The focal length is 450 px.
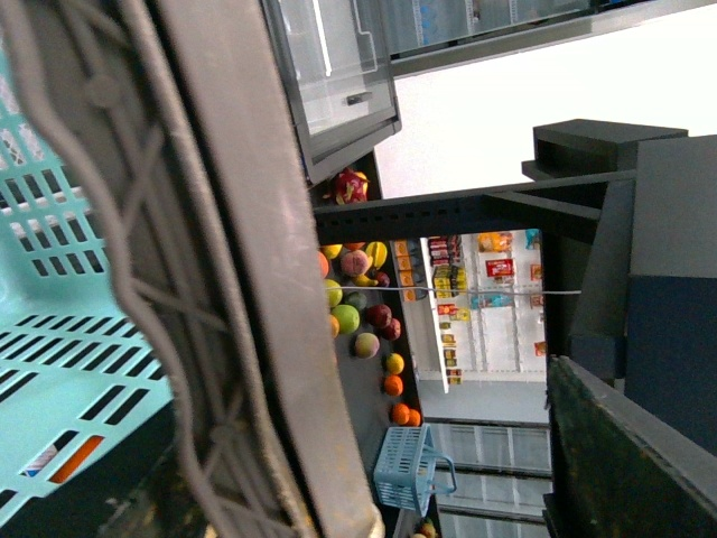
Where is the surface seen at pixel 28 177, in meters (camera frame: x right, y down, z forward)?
(-0.208, -0.061, 0.280)

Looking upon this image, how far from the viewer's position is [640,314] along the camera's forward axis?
23.0cm

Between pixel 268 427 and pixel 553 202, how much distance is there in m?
0.529

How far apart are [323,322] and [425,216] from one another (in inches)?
24.24

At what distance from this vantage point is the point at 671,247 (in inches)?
9.75

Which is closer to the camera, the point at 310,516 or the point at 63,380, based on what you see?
the point at 310,516

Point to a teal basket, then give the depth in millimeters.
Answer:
(67,335), 275 millimeters

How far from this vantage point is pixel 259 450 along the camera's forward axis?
0.225 ft

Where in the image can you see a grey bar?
[276,281]

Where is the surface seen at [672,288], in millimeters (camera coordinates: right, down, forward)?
(157, 7, 221)

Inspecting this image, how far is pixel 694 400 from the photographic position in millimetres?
238

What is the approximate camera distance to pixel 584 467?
84 mm

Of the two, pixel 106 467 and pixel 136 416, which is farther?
pixel 136 416

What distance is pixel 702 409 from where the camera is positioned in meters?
0.238

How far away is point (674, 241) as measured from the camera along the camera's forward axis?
0.254 metres

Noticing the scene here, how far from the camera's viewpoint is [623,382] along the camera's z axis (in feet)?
0.825

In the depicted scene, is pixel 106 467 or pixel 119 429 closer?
pixel 106 467

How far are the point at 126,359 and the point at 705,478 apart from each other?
0.829 feet
